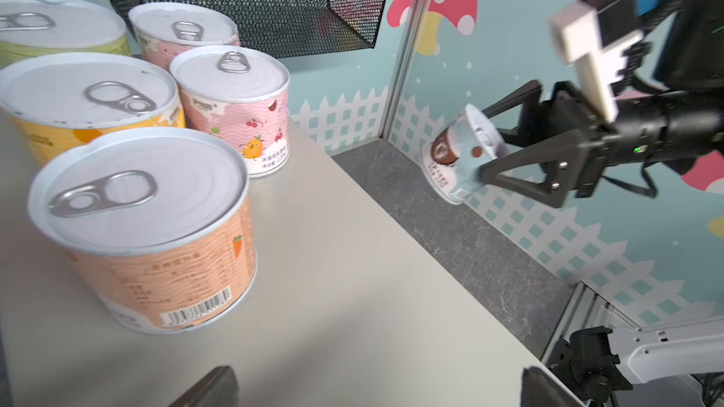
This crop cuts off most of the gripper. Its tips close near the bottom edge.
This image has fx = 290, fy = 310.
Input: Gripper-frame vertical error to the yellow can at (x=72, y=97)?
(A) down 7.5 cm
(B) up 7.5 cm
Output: B
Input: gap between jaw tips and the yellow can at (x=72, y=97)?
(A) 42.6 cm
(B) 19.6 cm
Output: B
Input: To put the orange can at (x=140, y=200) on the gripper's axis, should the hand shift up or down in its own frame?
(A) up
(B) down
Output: A
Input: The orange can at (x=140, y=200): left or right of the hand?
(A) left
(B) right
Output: A
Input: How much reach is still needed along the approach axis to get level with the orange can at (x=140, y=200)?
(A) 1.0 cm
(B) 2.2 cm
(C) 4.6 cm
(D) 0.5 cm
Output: C
